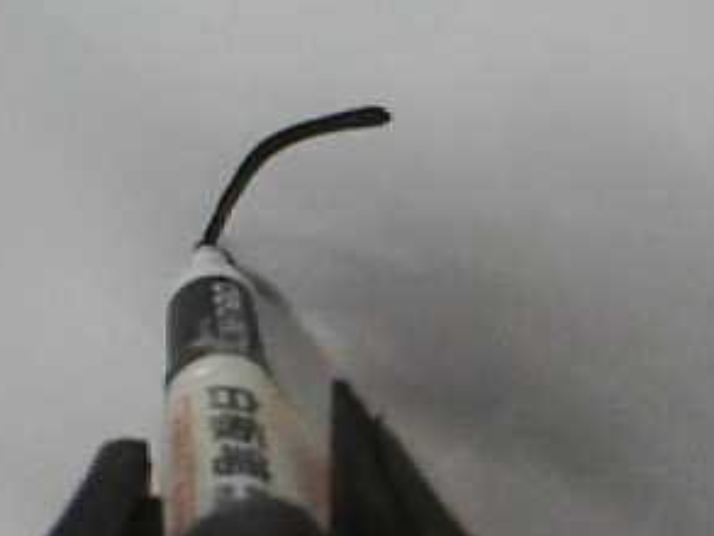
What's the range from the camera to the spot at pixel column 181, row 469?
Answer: 4.1 inches
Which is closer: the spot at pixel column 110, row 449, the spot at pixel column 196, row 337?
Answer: the spot at pixel column 110, row 449
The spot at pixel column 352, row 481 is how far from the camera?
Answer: 4.0 inches
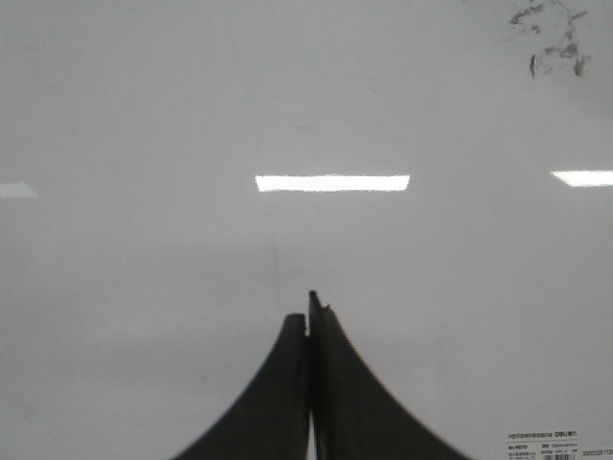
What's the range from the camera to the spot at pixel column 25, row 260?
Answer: 12.2 inches
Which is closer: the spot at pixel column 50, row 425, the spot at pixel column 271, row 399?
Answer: the spot at pixel column 271, row 399
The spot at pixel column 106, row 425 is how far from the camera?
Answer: 12.3 inches
